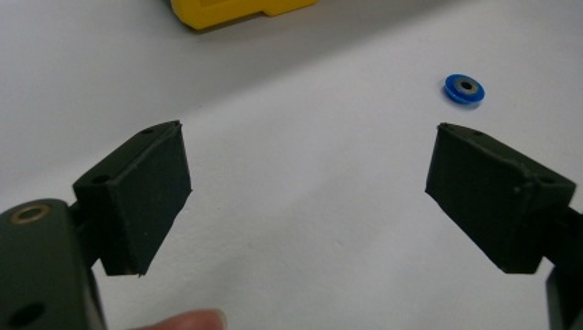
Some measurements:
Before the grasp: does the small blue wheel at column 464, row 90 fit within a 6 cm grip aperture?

Yes.

